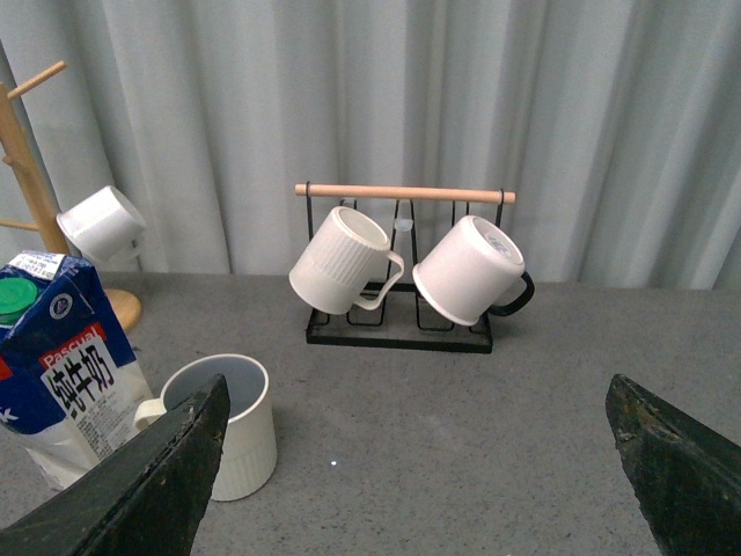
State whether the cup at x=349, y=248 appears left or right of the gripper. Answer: left
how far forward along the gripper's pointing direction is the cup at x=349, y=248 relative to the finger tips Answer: roughly 35.6 centimeters
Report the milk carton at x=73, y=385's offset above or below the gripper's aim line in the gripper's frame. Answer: 14.7 centimeters down
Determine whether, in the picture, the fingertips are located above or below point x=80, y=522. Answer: above
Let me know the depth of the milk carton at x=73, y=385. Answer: roughly 31.3 centimeters
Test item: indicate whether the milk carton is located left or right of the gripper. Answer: left
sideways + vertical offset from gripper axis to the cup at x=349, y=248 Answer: 3.2 centimeters left and 13.8 centimeters down
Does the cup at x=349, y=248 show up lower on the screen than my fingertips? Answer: no
